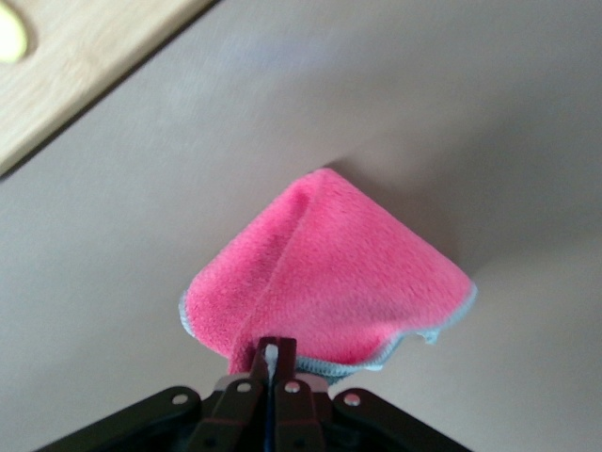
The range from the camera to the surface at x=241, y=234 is 19 cm.
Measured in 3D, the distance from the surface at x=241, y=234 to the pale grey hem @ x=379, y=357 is 9 cm.
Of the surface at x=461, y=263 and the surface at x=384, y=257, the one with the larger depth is the surface at x=461, y=263.
